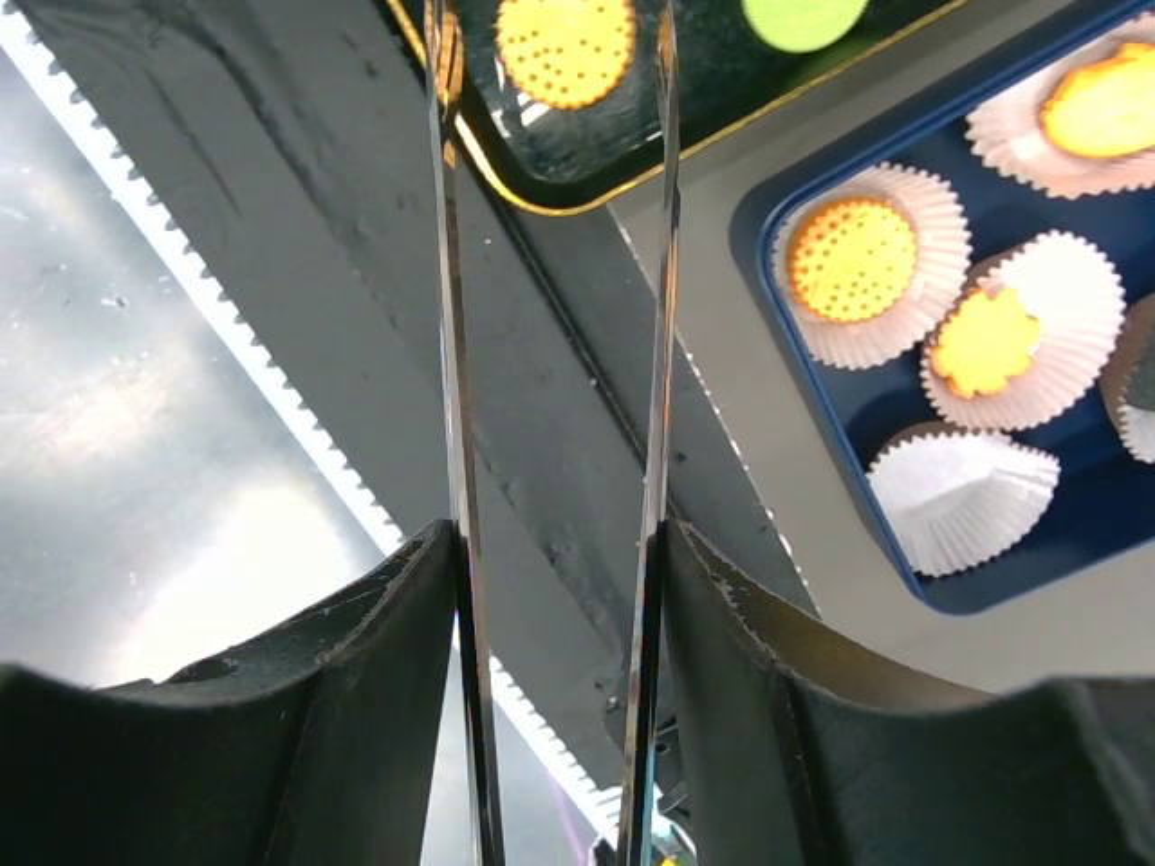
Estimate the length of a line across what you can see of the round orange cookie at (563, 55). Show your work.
Physical size ≈ 4.6 cm
Edges: (500, 55), (630, 55)
Apparent size = 630 − 500 = 130 px
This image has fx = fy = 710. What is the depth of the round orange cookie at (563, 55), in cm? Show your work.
Depth = focal length × physical size ÷ apparent size = 710 × 4.6 ÷ 130 = 25.1 cm
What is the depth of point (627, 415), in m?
0.331
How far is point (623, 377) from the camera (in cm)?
32.5
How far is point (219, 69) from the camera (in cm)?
25.9
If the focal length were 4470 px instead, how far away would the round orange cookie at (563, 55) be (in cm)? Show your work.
Depth = focal length × physical size ÷ apparent size = 4470 × 4.6 ÷ 130 = 158.2 cm
